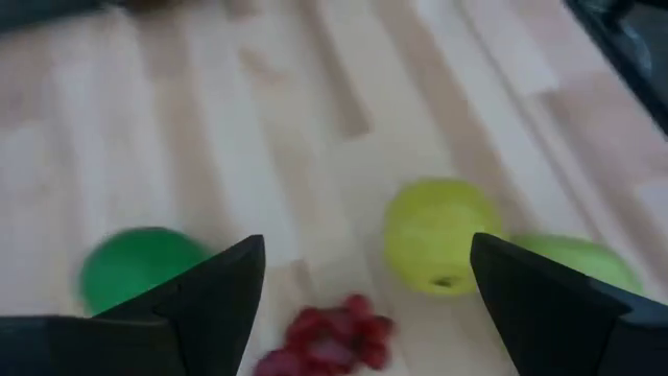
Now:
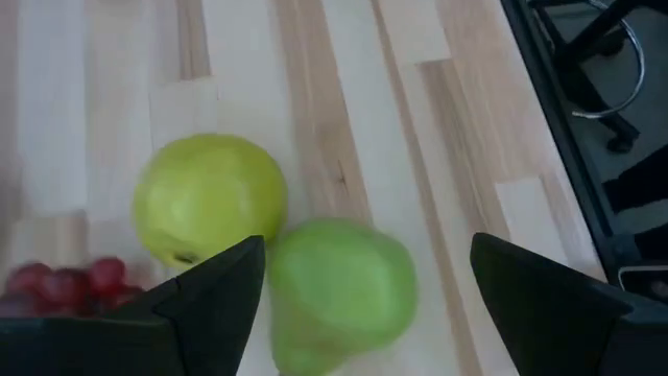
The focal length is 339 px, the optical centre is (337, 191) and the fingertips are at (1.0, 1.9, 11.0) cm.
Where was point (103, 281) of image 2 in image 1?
[361, 314]
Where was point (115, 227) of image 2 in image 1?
[332, 268]
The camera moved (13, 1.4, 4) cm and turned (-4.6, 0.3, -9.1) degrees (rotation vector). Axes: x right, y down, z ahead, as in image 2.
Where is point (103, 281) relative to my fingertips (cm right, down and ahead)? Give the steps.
Match in image 1: (361, 314)
Lens distortion: small
Without the rotation = (361, 314) rotated by (4.6, -0.3, 9.1) degrees = (342, 286)
Parallax in x = 342 - 103 = 239 px
Pixels from centre = 342 - 337 = 5 px
Depth = (focal length · move right - pixels from centre · move ahead) / parallax = (339 · 13 - 5 · 4) / 239 = (4407 - 20) / 239 = 4387 / 239 = 18.4 cm
Right of the camera ≈ -12.8 cm
Down from the camera ≈ 5.0 cm
From the fingertips = (right, down, depth) - fingertips = (-12.8, 5.0, 18.4) - (1.0, 1.9, 11.0) = (-13.8, 3.1, 7.4) cm
If I closed now, would that point be between the fingertips? no
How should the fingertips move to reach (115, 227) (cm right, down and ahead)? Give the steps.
Match in image 1: (332, 268)
Lens distortion: small
Without the rotation = (332, 268) rotated by (4.6, -0.3, 9.1) degrees = (321, 238)
Parallax in x = 321 - 115 = 206 px
Pixels from centre = 321 - 337 = -16 px
Depth = (focal length · move right - pixels from centre · move ahead) / parallax = (339 · 13 - (-16) · 4) / 206 = (4407 - (-64)) / 206 = 4471 / 206 = 21.7 cm
Right of the camera ≈ -14.4 cm
Down from the camera ≈ 2.3 cm
From the fingertips = (right, down, depth) - fingertips = (-14.4, 2.3, 21.7) - (1.0, 1.9, 11.0) = (-15.4, 0.4, 10.7) cm
If I closed now, would that point be between the fingertips? no
